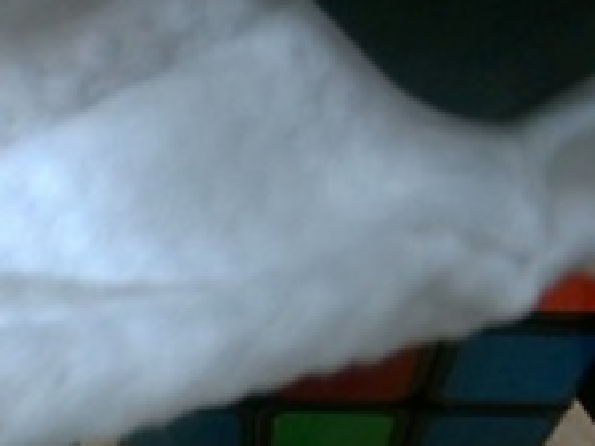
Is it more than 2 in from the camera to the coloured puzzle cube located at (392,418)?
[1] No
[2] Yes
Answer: [2]
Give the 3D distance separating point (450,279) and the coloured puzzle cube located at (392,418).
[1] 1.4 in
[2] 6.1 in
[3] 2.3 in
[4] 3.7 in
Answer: [3]
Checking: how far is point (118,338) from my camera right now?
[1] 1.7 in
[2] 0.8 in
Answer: [1]
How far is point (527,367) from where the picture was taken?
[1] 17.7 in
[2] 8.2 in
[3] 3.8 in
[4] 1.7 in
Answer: [3]
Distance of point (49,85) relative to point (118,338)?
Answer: 0.7 in
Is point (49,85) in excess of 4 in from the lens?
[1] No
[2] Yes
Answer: [1]
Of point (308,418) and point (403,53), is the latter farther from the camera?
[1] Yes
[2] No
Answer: [2]
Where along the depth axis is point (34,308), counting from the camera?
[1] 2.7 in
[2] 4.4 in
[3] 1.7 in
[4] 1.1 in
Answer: [3]
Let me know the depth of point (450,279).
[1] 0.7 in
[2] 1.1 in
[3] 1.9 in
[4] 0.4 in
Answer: [3]
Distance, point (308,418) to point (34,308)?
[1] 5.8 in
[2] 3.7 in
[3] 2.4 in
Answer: [3]
